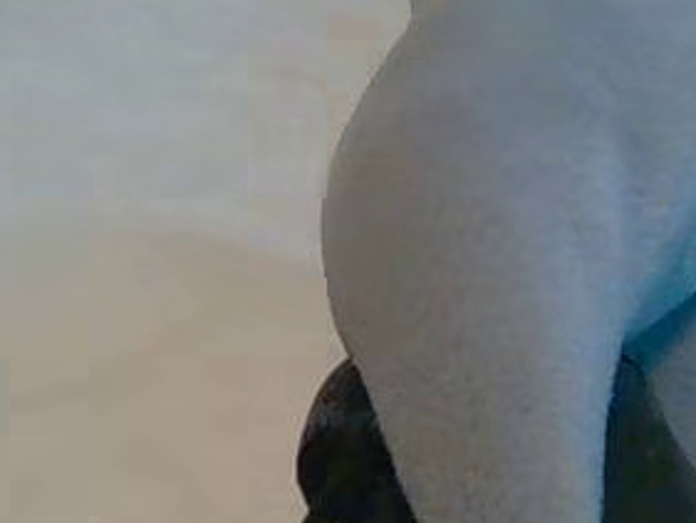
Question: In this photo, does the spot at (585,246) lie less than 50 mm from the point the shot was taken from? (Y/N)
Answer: N.

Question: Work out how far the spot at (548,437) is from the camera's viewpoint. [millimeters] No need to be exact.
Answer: 63

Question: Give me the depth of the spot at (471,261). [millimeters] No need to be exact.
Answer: 71

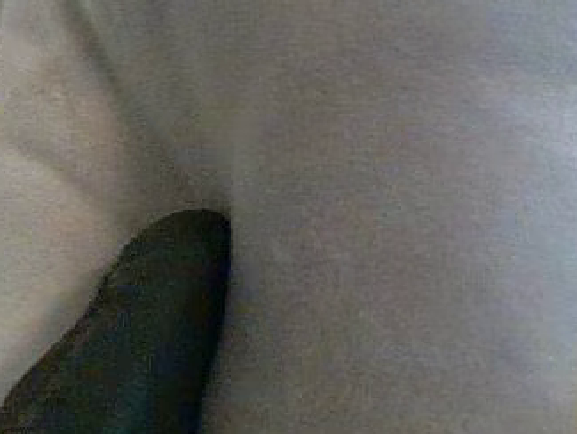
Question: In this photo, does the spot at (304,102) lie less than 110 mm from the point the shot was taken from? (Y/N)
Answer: Y.

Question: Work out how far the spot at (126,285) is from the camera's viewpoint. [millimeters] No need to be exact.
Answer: 81

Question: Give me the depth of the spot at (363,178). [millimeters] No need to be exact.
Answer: 78

